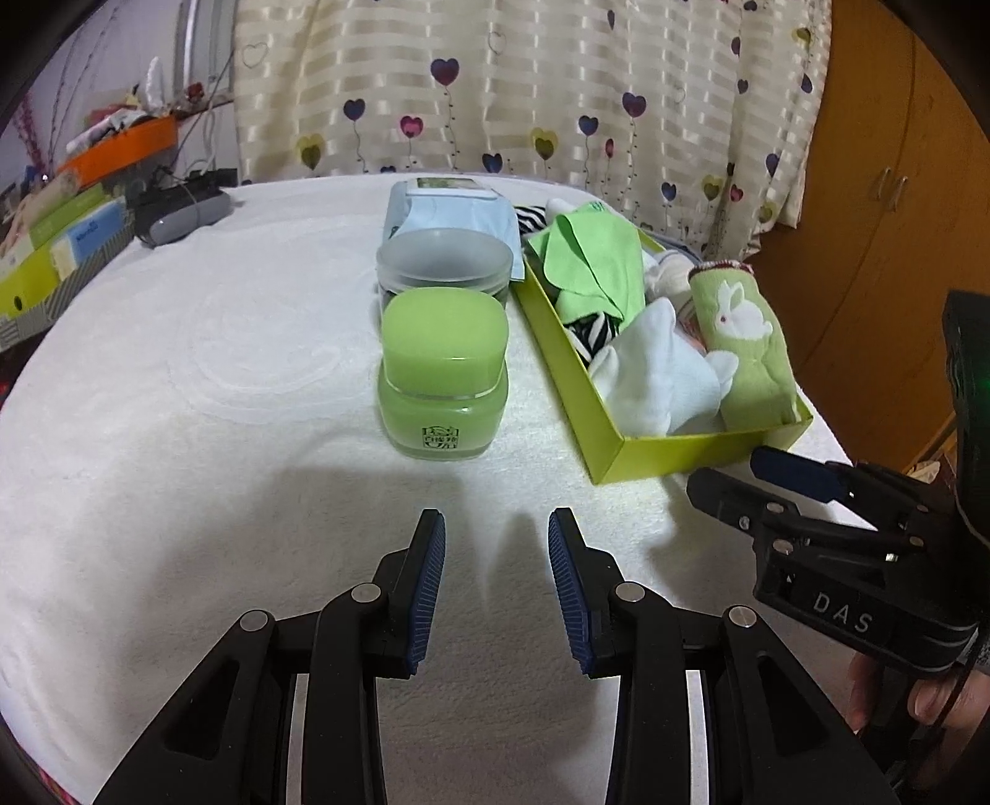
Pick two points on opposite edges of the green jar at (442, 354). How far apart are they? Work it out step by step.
Real span ≈ 7.1 cm
Edge pixels: (441, 459), (443, 288)
Span in the image = √((443 − 441)² + (459 − 288)²) = 171 px
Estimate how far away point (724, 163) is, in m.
0.676
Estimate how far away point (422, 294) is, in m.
0.145
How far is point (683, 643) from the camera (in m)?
0.062
